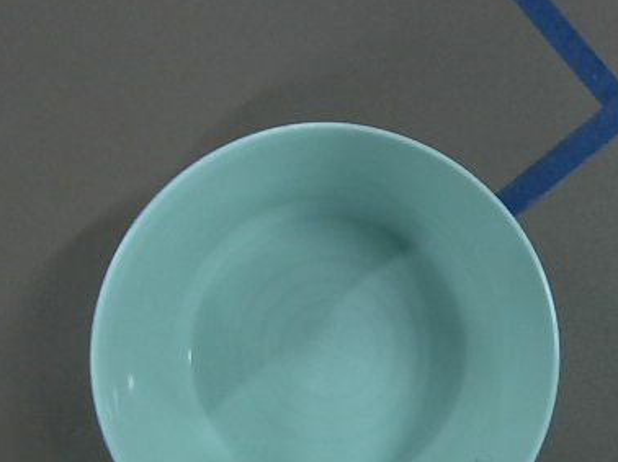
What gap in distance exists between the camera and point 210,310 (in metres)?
0.238

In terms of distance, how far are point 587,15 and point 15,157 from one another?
194 millimetres

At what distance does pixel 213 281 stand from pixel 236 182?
3.8cm

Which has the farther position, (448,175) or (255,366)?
(255,366)

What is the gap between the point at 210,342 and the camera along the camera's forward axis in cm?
23.7

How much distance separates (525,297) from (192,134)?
0.120 meters

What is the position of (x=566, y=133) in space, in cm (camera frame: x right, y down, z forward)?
(8.6, -3.3, 24.8)

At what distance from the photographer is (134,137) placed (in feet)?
0.828

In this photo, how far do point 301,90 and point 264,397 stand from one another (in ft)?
0.329

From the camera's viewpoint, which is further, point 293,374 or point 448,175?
point 293,374

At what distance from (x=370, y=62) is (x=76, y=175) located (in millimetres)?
102

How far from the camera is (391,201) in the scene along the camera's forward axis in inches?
9.00

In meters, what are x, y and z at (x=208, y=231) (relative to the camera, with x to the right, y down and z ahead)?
(-0.029, 0.000, 0.226)

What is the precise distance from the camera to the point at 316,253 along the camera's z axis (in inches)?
9.45

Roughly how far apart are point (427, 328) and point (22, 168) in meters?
0.139

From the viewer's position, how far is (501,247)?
0.205m

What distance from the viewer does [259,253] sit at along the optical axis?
240mm

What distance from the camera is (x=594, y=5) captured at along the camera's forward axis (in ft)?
0.834

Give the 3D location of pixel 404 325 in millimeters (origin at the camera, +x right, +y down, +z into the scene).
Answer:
(30, 30, 236)

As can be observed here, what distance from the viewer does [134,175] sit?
25.0cm

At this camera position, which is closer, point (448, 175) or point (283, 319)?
point (448, 175)
